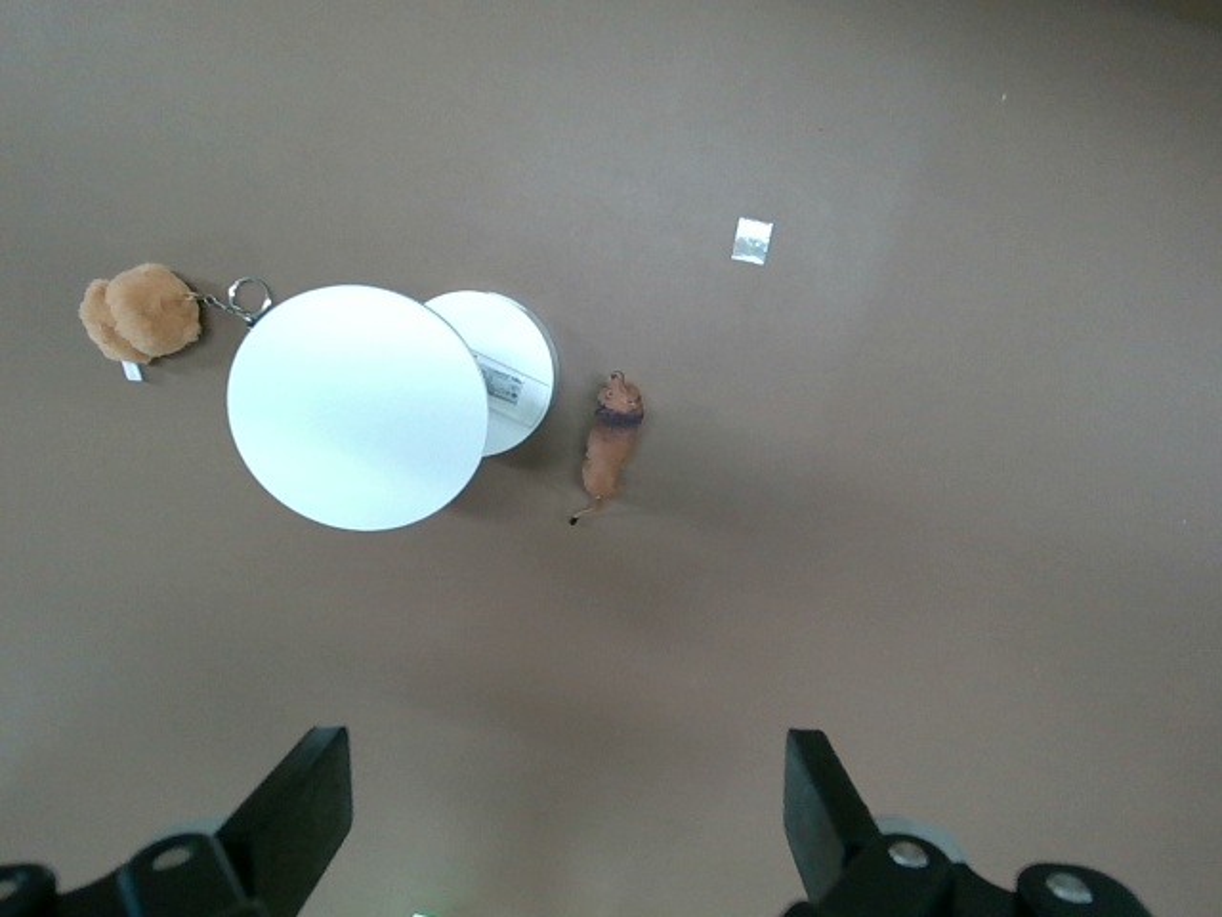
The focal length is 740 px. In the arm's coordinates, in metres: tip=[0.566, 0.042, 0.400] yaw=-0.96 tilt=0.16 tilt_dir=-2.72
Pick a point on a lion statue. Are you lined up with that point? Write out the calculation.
Lion statue: at (611, 436)
Where the gripper would land: (616, 431)
Gap right in the image ≈ -0.003 m
Gap up in the image ≈ -0.005 m
Image right, in the arm's axes = (cos(yaw), sin(yaw)) = (cos(-0.96), sin(-0.96)) = (0.574, -0.819)
Image up, in the arm's axes = (-sin(yaw), cos(yaw)) = (0.819, 0.574)
Move = gap right * image right + gap up * image up = -0.003 * (0.574, -0.819) + (-0.005) * (0.819, 0.574) = (-0.006, 0.000) m
Target = tip + move = (0.566, 0.042) + (-0.006, 0.000) = (0.560, 0.042) m
Length of the move = sqrt((-0.006)^2 + 0.000^2) = 0.006 m
Lined up (within 0.02 m)? 0.006 < 0.02, so yes
